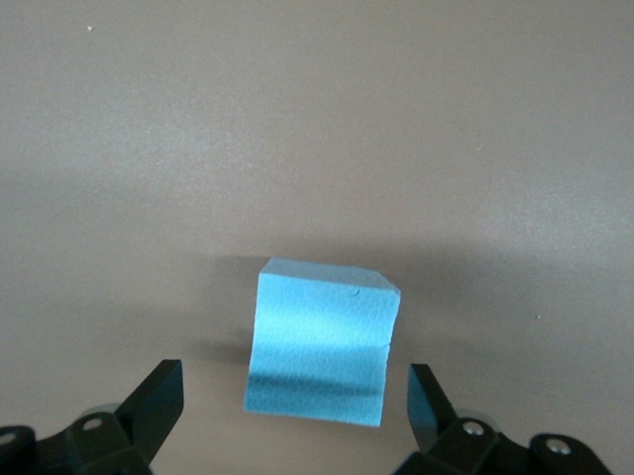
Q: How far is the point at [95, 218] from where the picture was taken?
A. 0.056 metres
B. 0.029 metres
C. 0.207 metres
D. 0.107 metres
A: C.
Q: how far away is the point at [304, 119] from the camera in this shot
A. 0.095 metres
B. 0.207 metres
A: B.
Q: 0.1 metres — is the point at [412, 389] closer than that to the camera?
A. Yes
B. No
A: B.
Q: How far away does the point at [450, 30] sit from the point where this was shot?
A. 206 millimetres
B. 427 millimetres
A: A.
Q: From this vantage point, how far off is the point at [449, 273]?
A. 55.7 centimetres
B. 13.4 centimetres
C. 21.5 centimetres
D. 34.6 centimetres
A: C.
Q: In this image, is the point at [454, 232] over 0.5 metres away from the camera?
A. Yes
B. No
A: B.
